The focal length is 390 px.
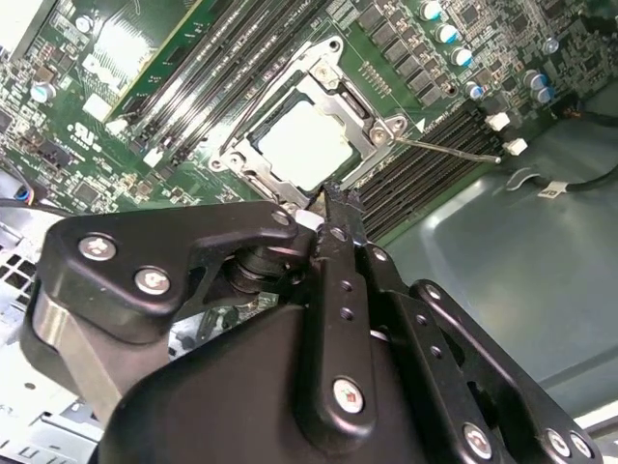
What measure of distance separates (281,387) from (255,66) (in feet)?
0.57

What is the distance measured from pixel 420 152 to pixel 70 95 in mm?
198

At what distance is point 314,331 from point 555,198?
0.577ft

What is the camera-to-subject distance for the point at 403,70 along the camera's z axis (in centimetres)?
19.6

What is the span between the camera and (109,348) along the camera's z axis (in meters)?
0.07

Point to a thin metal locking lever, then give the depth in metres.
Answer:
(458, 152), 0.222 metres

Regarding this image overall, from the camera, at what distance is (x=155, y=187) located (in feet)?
0.78

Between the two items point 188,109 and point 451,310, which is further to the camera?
point 188,109

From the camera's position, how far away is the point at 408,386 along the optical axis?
78 mm

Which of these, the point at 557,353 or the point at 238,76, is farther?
the point at 238,76

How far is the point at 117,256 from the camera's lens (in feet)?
0.23

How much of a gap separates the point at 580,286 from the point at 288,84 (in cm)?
16.6

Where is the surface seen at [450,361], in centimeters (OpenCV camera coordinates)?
(3.1, 2.8, 8.3)

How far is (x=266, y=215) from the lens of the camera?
11.1 cm

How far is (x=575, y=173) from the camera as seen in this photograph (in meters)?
0.19

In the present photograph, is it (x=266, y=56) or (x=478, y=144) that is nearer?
(x=266, y=56)

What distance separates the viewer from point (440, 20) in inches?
7.42

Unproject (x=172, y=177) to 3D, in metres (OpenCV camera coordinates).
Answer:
(-0.082, -0.032, 0.234)
